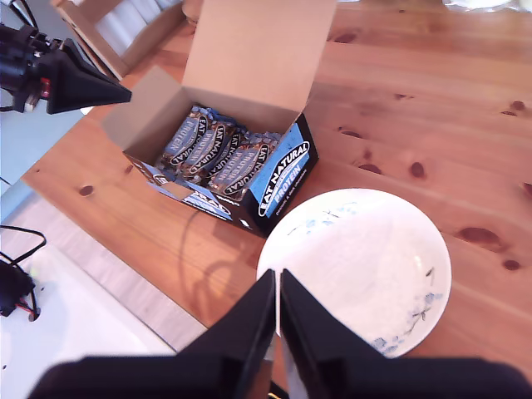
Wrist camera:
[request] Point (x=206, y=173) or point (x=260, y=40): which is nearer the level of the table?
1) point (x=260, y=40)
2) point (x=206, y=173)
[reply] 2
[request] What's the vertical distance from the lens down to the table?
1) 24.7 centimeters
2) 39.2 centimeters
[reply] 2
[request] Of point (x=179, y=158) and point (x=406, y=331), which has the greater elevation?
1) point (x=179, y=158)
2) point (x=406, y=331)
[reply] 1
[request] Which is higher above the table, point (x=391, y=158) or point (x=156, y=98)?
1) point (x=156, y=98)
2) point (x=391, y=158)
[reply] 1
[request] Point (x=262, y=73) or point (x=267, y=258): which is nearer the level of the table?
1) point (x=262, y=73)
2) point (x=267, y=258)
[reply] 2
